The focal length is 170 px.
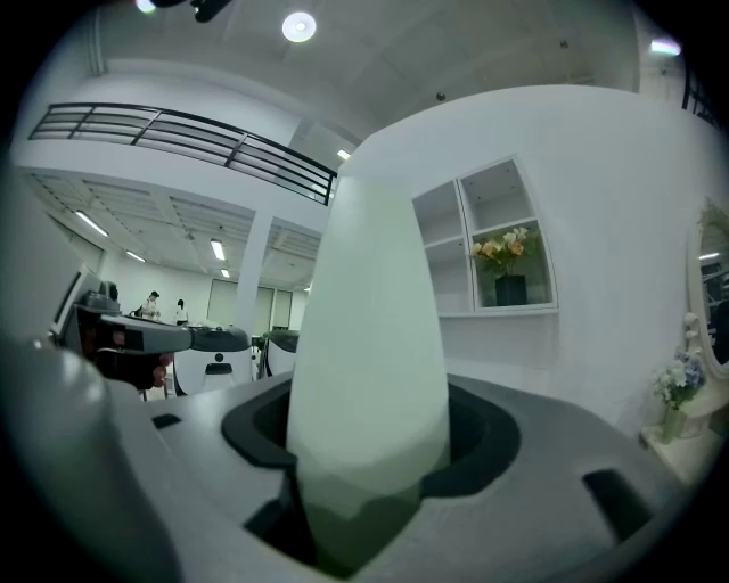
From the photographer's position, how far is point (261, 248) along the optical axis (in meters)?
1.763

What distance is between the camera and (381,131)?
177.6 centimetres

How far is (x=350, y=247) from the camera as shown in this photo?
10.1 cm

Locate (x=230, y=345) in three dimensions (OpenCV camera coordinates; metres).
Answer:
(-0.858, 0.375, 0.896)

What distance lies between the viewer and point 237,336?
0.993 metres

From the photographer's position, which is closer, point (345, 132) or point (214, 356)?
point (214, 356)

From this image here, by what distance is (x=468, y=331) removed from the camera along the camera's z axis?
771 mm

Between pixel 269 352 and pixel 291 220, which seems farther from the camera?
pixel 291 220

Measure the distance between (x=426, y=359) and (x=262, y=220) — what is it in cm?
227.5

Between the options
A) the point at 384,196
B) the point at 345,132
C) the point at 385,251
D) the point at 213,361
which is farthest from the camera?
the point at 345,132

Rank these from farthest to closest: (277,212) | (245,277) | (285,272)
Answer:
1. (285,272)
2. (277,212)
3. (245,277)

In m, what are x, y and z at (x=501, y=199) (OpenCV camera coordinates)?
(0.699, -0.447, 0.690)

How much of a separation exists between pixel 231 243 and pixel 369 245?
4177 millimetres

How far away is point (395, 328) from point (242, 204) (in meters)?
2.358

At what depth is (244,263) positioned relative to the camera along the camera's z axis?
1631mm

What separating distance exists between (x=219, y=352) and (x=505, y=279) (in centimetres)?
149.2

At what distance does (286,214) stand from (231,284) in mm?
6185

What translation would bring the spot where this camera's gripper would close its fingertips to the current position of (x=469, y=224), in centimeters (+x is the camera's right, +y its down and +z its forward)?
(43.1, -30.6, 50.9)

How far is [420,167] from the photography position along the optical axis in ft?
3.877

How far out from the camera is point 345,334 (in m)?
0.076

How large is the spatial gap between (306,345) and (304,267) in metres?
4.519

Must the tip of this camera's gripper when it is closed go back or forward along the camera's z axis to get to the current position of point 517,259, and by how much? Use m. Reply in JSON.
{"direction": "forward", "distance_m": 0.354}

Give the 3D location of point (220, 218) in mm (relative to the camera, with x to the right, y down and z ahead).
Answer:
(-2349, -1113, 2178)

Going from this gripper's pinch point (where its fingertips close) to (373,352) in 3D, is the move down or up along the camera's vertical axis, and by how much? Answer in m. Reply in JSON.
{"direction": "up", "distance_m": 0.024}

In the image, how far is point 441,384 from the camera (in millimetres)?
68

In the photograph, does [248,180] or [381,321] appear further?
[248,180]

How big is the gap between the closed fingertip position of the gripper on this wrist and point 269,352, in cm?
141.9
